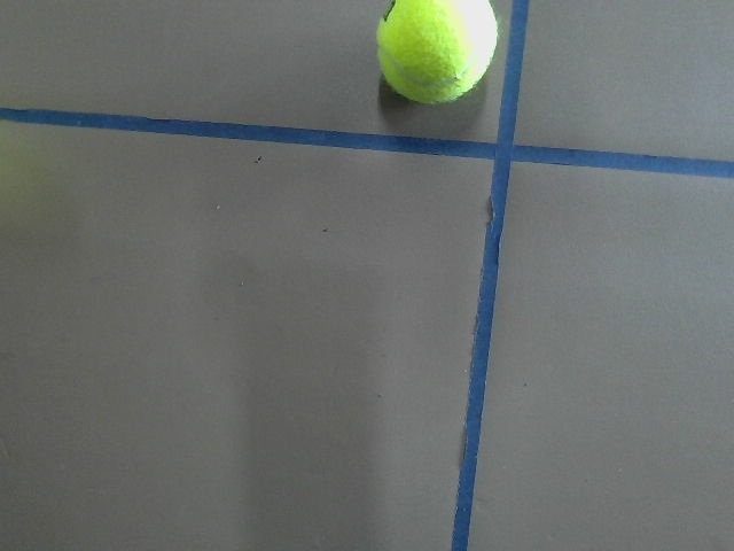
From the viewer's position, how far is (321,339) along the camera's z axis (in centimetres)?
35.4

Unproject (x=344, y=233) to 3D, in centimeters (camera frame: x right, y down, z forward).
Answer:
(-1.6, -2.6, 34.9)

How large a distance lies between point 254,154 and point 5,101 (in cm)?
18.4

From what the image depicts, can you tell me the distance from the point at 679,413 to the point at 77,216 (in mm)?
419

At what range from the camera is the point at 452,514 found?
35.0 cm

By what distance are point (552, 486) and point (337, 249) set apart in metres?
0.207

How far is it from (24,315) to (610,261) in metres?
0.399

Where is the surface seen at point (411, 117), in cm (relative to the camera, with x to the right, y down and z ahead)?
(2.7, -10.0, 34.1)

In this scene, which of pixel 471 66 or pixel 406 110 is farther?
pixel 406 110

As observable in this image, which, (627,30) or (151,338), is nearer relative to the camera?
(627,30)

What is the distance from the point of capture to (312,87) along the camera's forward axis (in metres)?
0.347

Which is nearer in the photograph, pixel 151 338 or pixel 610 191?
pixel 610 191

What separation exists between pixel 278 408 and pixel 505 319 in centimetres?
16.2

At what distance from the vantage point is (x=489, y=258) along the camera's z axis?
1.115 feet

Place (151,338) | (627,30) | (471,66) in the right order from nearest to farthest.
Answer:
(471,66), (627,30), (151,338)

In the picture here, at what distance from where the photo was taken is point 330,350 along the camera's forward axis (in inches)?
13.91

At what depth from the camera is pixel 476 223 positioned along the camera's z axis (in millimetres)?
340

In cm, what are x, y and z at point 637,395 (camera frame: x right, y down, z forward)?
(16.9, 7.7, 33.4)

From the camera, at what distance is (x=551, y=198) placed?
13.16 inches

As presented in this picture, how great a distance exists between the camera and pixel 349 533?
0.358 metres

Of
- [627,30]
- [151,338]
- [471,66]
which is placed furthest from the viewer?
[151,338]

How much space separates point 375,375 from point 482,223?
121 millimetres

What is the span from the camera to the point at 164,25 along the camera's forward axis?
14.01 inches
